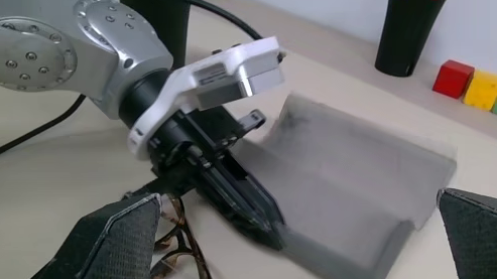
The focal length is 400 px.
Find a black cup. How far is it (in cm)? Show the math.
Pixel: (405, 50)
Edge pixels: (383, 29), (426, 38)
Span in the image = √((426 - 383)² + (38 - 29)²) = 44 px
Physical span ≈ 6.3 cm
Depth = focal length · physical span / span in the image = 400 · 6.3 / 44 = 57.3 cm
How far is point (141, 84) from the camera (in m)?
0.26
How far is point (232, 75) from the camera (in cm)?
23.1
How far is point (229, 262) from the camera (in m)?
0.27
